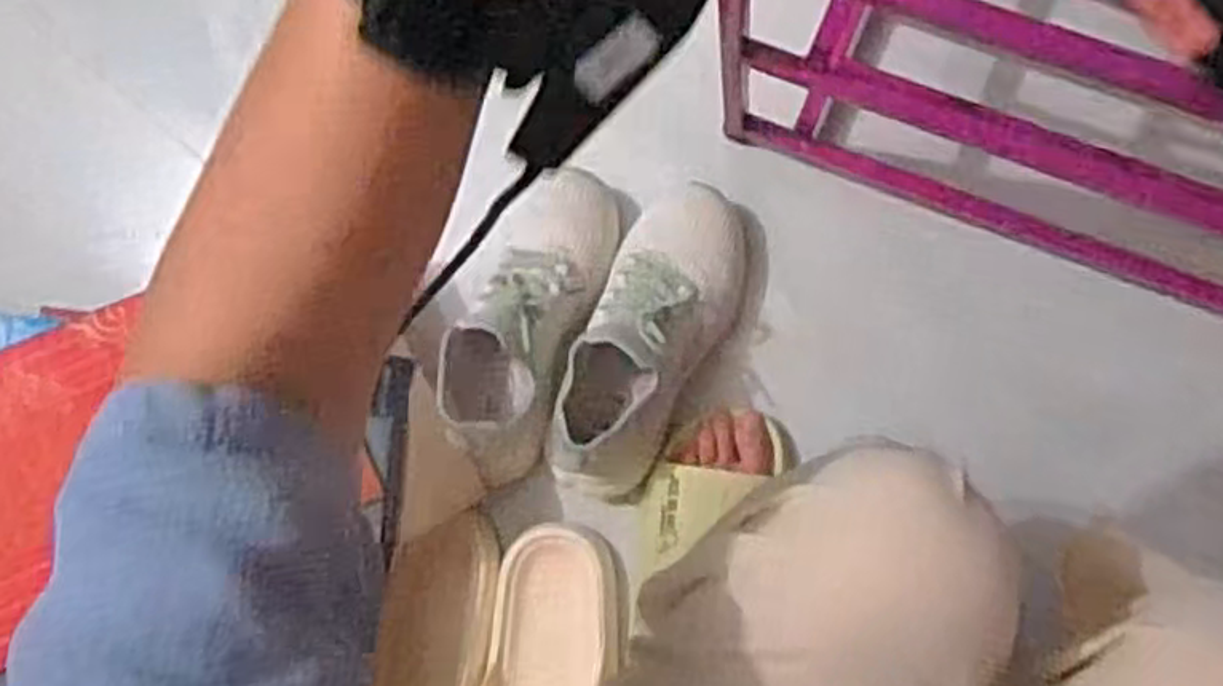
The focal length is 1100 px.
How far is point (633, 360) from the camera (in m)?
0.79
